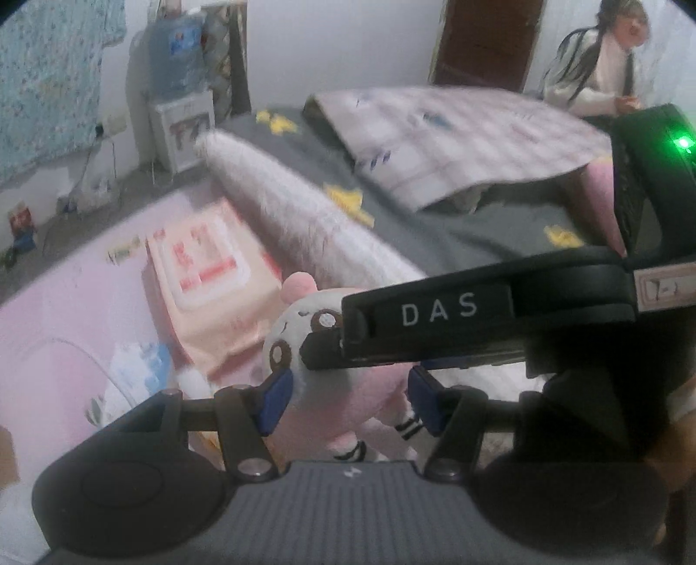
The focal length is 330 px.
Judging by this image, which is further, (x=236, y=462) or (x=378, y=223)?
(x=378, y=223)

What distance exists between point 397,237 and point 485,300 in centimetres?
24.7

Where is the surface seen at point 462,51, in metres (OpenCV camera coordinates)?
(0.850, -1.946, 1.913)

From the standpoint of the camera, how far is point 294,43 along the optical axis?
4.645ft

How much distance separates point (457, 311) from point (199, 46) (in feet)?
5.295

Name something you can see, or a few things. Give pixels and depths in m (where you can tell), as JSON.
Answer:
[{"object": "pink tabletop", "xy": [57, 313]}, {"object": "wet wipes pack", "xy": [209, 270], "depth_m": 0.290}]

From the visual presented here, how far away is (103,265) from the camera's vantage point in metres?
0.353

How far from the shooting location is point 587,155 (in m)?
0.464

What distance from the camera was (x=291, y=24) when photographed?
1.308 metres

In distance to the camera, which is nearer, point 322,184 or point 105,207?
point 322,184

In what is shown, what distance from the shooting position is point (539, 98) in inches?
28.33

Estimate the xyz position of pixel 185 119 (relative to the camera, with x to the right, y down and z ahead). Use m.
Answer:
(-0.752, -0.828, 1.193)

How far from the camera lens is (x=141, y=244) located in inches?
14.84

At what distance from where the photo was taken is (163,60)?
3.115 feet

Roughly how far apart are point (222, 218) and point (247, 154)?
0.310ft

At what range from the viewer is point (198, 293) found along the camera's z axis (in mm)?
275

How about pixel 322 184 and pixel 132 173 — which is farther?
pixel 132 173

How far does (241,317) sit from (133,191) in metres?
1.469
